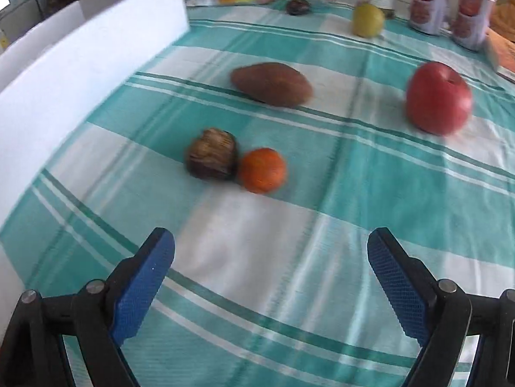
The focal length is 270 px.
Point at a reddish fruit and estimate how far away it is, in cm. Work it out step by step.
Position in the image: (261, 167)
Opposite edges: (239, 178), (285, 163)
Span in pixels = sqrt((285 - 239)^2 + (178 - 163)^2) = 48 px
True span ≈ 3.2 cm
Distance = focal length * true span / span in pixels = 270 * 3.2 / 48 = 18.0 cm
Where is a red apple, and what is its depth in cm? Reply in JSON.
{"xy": [438, 95], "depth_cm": 18.4}
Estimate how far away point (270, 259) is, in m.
0.151
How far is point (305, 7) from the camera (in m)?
0.395
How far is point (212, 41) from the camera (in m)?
0.346
